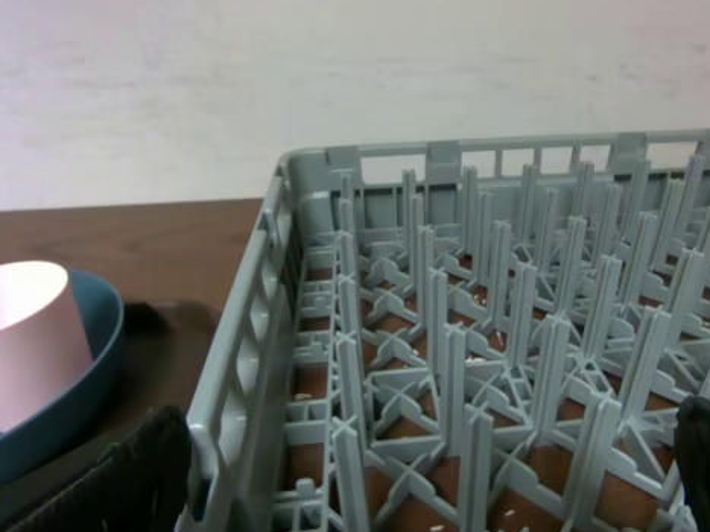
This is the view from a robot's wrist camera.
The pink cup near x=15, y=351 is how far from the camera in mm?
Approximately 253 mm.
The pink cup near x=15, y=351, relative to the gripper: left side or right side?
Left.
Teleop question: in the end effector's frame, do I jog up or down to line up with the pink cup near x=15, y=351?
Down.
